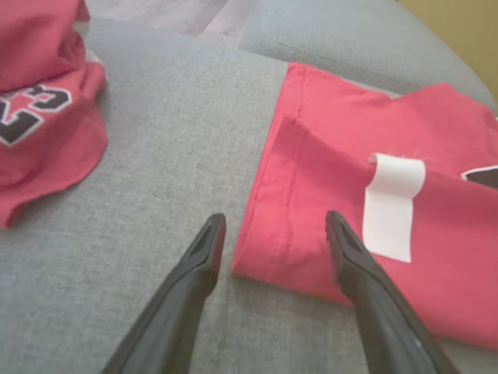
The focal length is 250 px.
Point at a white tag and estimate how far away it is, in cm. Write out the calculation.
Pixel: (395, 186)
Edges: (383, 255), (398, 158)
Apparent span = √((398 - 383)² + (255 - 158)²) = 98 px
True span ≈ 4.8 cm
Depth = focal length · true span / apparent span = 250 · 4.8 / 98 = 12.2 cm
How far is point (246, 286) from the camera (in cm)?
10.5
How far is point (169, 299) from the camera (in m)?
0.066
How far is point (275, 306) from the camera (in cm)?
10.3
